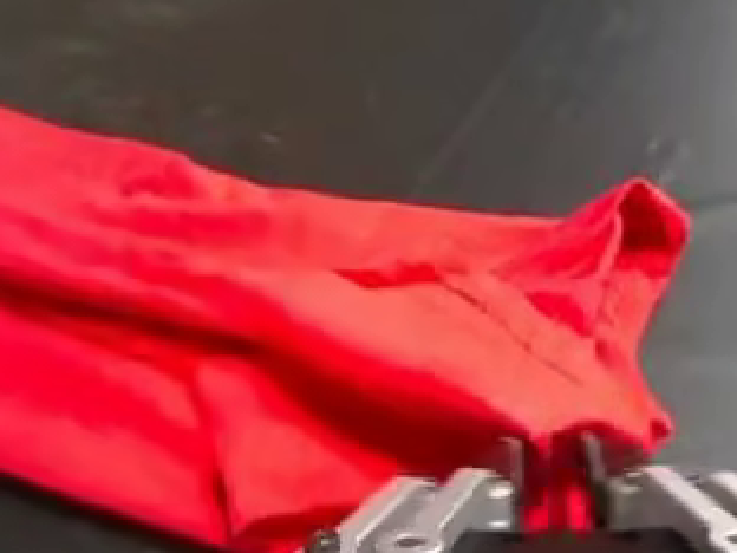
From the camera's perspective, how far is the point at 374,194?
42.3 cm

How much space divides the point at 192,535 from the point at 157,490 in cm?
2.2

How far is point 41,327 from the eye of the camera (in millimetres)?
350

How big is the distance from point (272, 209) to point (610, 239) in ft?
0.52

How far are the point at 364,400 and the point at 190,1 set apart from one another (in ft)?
1.64

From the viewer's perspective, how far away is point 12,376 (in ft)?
1.11

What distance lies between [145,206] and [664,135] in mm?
273

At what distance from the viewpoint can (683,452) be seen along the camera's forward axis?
266mm

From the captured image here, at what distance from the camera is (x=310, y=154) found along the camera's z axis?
0.46 meters

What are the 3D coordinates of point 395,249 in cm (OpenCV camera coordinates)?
(1.3, -1.2, 35.1)

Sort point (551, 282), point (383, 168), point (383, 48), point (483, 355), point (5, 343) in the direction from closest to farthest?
1. point (483, 355)
2. point (551, 282)
3. point (5, 343)
4. point (383, 168)
5. point (383, 48)

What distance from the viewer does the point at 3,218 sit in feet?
1.28

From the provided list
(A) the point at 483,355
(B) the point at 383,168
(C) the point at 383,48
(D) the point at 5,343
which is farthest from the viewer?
(C) the point at 383,48

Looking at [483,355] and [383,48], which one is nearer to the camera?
[483,355]

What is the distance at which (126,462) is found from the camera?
0.30 metres

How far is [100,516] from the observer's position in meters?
0.30

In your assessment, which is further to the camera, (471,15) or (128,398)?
(471,15)

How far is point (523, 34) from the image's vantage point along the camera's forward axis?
53.6cm

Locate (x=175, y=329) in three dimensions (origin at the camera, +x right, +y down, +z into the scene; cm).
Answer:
(-7.5, 2.1, 33.3)

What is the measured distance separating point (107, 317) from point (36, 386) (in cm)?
3.7

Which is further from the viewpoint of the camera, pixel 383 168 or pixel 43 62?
pixel 43 62

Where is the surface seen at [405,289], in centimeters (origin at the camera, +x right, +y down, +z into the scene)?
(1.5, 0.5, 30.2)

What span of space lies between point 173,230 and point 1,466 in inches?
4.74
